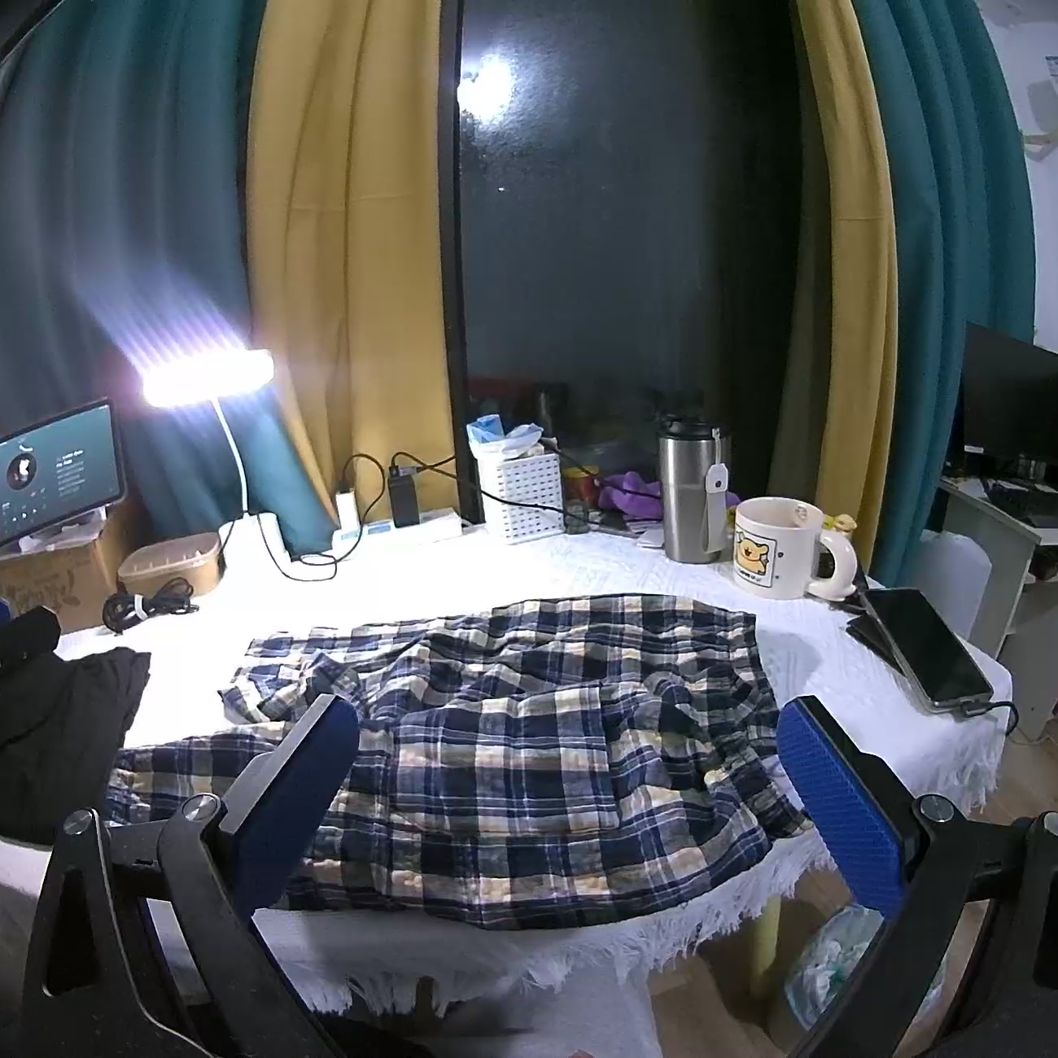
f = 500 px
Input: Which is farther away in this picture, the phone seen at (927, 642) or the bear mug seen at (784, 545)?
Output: bear mug
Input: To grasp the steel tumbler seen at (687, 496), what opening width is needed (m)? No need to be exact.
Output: 0.07
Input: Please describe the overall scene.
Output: A table covered with a white fringed cloth stands before a dark window framed by teal and yellow curtains. A lit lamp, a screen, a mug, a metal tumbler and other household items surround a checked garment lying on the cloth. Two blue-padded gripper jaws extend into the foreground.
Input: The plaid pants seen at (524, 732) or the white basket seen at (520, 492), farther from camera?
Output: white basket
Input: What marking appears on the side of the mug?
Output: The mug bears a square picture of a yellow cartoon animal.
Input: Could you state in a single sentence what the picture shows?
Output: The picture shows a pair of gripper jaws positioned before a garment on a cluttered, lamp-lit table near a window.
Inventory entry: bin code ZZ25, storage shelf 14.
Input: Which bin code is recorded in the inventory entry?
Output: The recorded bin code is ZZ25.
